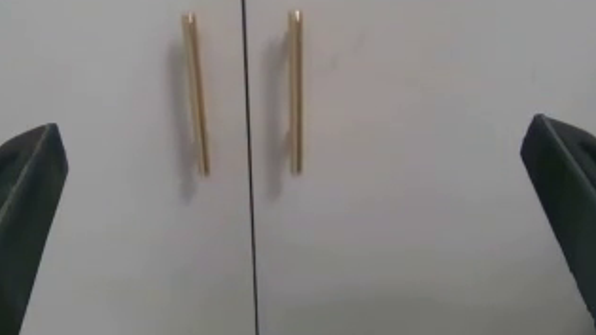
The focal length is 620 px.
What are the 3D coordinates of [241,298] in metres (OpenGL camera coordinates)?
(-0.061, -0.138, -0.651)

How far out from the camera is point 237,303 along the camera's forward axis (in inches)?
25.78

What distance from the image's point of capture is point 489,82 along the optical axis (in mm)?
524

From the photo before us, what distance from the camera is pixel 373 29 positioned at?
488 millimetres

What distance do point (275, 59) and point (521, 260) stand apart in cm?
34.2

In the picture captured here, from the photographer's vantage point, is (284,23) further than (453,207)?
No

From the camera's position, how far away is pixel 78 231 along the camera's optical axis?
1.909ft

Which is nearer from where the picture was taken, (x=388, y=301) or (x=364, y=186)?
(x=364, y=186)

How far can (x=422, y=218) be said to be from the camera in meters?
0.607

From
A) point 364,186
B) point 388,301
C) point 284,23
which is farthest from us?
point 388,301

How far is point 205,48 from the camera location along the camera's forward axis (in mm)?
485

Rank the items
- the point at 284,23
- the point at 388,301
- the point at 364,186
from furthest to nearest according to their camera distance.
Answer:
the point at 388,301
the point at 364,186
the point at 284,23

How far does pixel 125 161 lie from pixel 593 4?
0.401 metres

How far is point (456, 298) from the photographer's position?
0.675 metres

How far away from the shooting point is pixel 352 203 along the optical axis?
58.9 centimetres

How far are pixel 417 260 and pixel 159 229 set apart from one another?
0.854 feet

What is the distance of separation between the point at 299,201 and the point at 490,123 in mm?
182

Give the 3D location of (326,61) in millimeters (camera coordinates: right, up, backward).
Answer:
(21, 85, -501)

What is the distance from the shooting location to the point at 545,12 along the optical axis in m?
0.493

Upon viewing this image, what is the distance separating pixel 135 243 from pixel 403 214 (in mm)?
261

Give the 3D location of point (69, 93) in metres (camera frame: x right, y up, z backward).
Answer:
(-0.189, 0.061, -0.496)

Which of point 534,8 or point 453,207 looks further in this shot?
point 453,207

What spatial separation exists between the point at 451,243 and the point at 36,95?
412 millimetres
